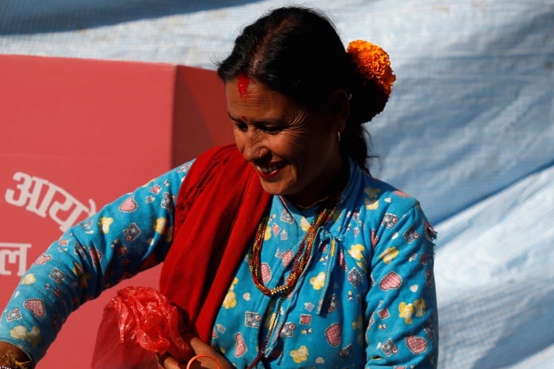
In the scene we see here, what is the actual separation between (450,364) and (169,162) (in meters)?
1.03

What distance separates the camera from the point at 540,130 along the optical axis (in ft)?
9.54

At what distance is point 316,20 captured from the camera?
1.39m

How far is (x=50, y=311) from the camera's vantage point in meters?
1.32

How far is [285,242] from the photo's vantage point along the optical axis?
1.42 metres

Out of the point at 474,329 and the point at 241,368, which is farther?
the point at 474,329

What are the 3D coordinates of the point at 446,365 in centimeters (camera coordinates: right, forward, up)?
(46, 260, -49)

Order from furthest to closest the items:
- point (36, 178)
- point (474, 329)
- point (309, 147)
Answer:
1. point (474, 329)
2. point (36, 178)
3. point (309, 147)

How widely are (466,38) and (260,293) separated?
166 cm

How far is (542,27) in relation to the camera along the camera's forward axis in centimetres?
285

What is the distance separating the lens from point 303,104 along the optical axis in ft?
4.43

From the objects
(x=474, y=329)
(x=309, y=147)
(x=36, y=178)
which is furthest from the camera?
(x=474, y=329)

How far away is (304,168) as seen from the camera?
4.49 ft

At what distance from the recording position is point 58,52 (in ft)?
9.31

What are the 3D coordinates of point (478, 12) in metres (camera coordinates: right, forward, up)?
(0.59, 2.83, 0.50)

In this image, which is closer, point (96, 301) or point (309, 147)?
point (309, 147)

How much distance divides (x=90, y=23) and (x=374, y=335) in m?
1.82

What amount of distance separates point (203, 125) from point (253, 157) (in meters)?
0.78

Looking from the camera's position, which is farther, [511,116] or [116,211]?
[511,116]

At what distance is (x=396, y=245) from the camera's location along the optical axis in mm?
1354

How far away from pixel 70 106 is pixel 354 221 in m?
0.87

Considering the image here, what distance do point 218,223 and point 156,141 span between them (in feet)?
2.19

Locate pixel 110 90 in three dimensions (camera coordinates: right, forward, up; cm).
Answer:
(-35, 205, 20)
